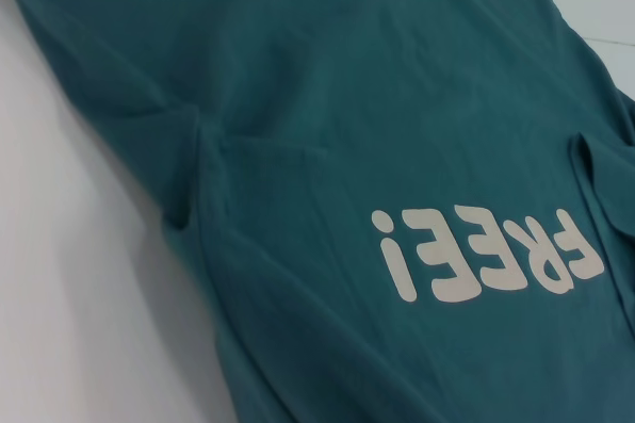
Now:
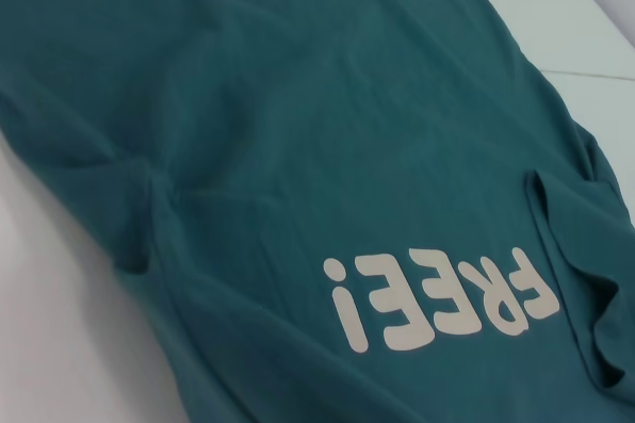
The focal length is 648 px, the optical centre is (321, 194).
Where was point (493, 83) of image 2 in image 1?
[536, 48]
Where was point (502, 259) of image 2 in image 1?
[547, 219]
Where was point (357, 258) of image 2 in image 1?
[404, 211]
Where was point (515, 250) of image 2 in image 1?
[559, 212]
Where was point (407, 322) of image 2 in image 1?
[454, 275]
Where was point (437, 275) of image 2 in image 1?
[483, 232]
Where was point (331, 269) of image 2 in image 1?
[379, 220]
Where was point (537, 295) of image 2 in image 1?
[582, 256]
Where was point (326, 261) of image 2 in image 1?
[374, 213]
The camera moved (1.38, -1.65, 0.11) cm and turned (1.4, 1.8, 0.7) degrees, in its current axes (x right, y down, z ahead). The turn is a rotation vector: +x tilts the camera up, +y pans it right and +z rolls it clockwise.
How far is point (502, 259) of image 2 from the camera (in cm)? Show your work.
Match in image 1: (547, 219)
Lens distortion: small
Without the rotation = (547, 219) rotated by (-1.4, -1.8, -0.7) degrees = (525, 232)
Disparity in y = 232 - 259 = -27 px
Pixels from centre = 232 - 194 = 38 px
Depth = (focal length * move down - pixels from centre * move ahead) / disparity = (648 * (-1.65) - 38 * 0.11) / (-27) = (-1069.2 - 4.18) / (-27) = -1073.38 / (-27) = 39.8 cm
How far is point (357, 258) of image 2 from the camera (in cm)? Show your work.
Match in image 1: (404, 211)
Lens distortion: small
Without the rotation = (404, 211) rotated by (-1.4, -1.8, -0.7) degrees = (384, 226)
Disparity in y = 226 - 258 = -32 px
Pixels from centre = 226 - 194 = 32 px
Depth = (focal length * move down - pixels from centre * move ahead) / disparity = (648 * (-1.65) - 32 * 0.11) / (-32) = (-1069.2 - 3.52) / (-32) = -1072.72 / (-32) = 33.5 cm
